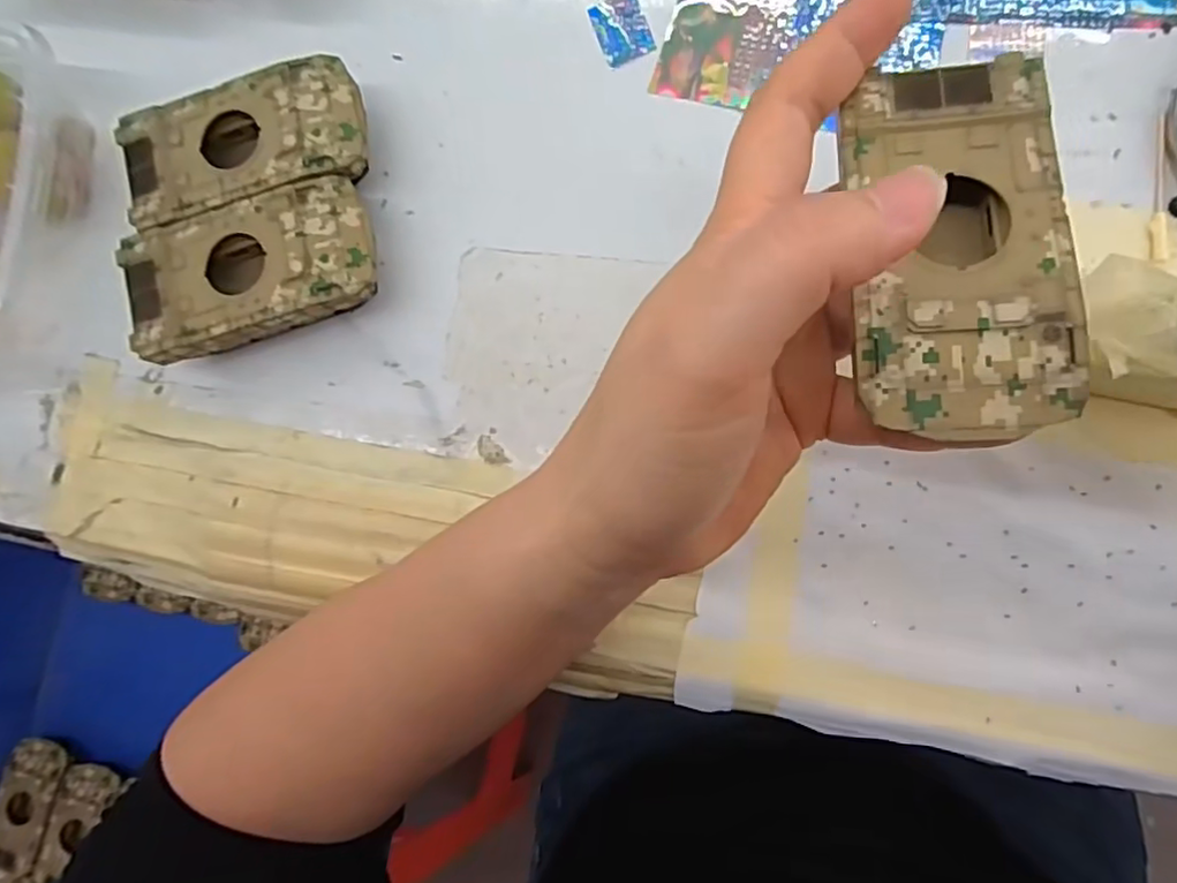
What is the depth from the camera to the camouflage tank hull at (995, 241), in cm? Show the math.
Opposite edges: (950, 66), (976, 445)
Real span across the view ≈ 9.4 cm
Apparent span = √((976 − 950)² + (445 − 66)²) = 380 px
Focal length ≈ 690 px
Depth = focal length × real span ÷ apparent span = 690 × 9.4 ÷ 380 = 17.1 cm
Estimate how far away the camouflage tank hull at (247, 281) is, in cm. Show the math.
Opposite edges: (128, 306), (372, 229)
Real span across the view ≈ 10.2 cm
Apparent span = √((372 − 128)² + (306 − 229)²) = 256 px
Depth = focal length × real span ÷ apparent span = 690 × 10.2 ÷ 256 = 27.5 cm
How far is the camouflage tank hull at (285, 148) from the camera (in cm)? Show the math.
Opposite edges: (125, 163), (364, 106)
Real span across the view ≈ 10.0 cm
Apparent span = √((364 − 125)² + (163 − 106)²) = 246 px
Depth = focal length × real span ÷ apparent span = 690 × 10.0 ÷ 246 = 28.0 cm
